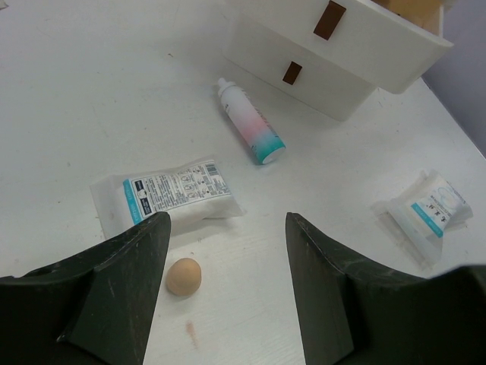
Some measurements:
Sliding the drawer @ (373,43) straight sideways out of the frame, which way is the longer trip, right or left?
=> left
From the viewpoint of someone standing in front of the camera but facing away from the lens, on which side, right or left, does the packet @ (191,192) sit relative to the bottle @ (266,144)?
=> left
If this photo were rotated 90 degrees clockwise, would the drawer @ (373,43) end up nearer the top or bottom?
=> bottom
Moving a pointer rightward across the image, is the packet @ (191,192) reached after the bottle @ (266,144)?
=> no
